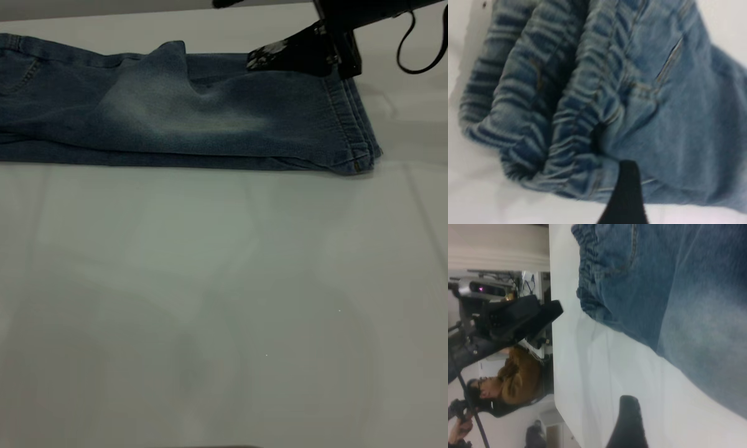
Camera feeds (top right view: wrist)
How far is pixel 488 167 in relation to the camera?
5.44 inches

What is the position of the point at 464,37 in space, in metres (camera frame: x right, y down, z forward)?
(-0.062, -0.036, 0.131)

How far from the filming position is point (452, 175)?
5.05 inches

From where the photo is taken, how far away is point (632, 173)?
0.365 ft

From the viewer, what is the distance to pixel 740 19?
294 millimetres

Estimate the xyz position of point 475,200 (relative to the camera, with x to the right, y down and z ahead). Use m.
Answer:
(-0.058, 0.040, 0.135)

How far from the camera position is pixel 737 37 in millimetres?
291

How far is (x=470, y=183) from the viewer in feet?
0.438

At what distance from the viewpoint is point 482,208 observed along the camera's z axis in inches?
5.37

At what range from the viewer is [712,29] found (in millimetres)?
261

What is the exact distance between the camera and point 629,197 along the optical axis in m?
0.095
